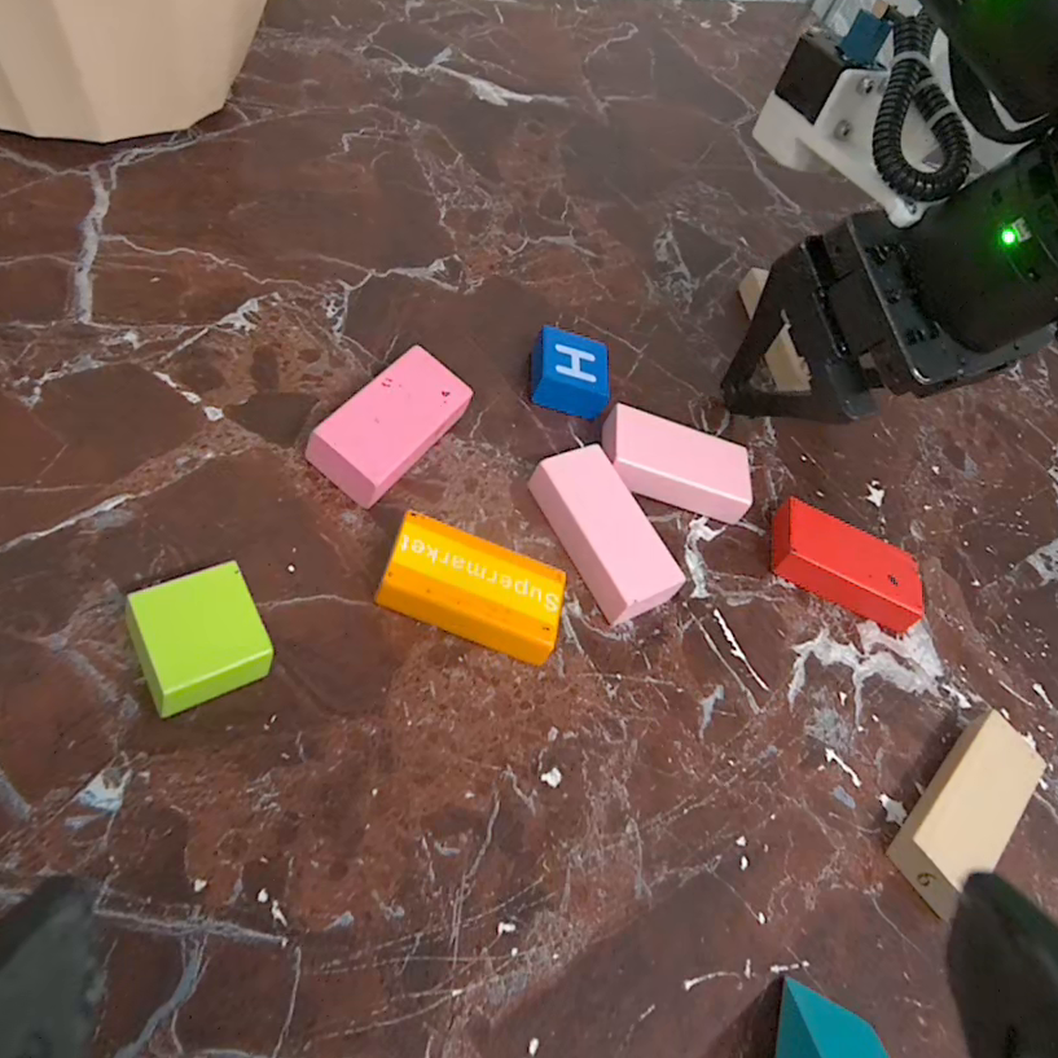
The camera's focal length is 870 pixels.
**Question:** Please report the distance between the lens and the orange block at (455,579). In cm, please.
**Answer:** about 27.7 centimeters

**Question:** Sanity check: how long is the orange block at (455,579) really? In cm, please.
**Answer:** about 5.7 centimeters

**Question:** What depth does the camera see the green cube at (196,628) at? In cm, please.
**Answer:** about 23.9 centimeters

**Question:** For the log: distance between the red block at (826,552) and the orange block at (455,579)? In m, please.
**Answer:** about 0.159 meters

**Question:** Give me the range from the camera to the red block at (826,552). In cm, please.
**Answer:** about 34.8 centimeters

